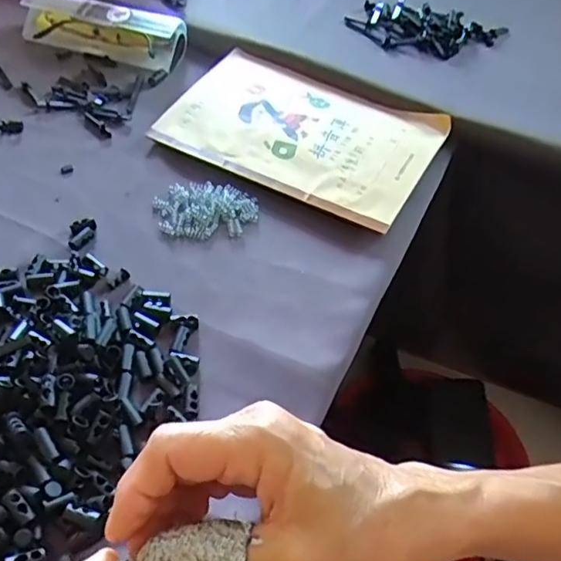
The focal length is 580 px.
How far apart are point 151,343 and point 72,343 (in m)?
0.05

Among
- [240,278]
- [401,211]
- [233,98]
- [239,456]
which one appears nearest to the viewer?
[239,456]

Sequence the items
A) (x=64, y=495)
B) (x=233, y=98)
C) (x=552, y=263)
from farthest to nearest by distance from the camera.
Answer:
(x=552, y=263)
(x=233, y=98)
(x=64, y=495)

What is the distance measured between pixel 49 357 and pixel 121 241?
11.3 cm

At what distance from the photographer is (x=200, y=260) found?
15.84 inches

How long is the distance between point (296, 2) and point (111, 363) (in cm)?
46.8

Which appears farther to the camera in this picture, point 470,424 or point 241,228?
point 470,424

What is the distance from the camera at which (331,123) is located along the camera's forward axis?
19.21 inches

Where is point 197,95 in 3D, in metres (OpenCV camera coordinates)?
(-0.072, -0.159, 0.505)

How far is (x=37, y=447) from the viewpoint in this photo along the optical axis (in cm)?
28.6

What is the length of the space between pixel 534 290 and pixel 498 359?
0.468 feet

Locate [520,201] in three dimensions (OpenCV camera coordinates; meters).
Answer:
(0.221, -0.072, 0.559)

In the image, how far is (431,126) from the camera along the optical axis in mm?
500

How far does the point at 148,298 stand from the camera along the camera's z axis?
14.50 inches

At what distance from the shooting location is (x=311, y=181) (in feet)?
1.47

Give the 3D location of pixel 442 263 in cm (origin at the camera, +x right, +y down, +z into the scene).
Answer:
(19.4, -1.9, 71.4)

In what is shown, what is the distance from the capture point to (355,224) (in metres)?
0.42

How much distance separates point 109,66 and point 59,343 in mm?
323

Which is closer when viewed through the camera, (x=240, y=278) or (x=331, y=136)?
(x=240, y=278)

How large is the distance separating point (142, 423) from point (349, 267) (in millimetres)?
178

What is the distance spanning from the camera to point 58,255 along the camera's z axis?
39.1 cm

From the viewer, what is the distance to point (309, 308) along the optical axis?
38.4 centimetres

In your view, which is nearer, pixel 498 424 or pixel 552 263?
pixel 552 263
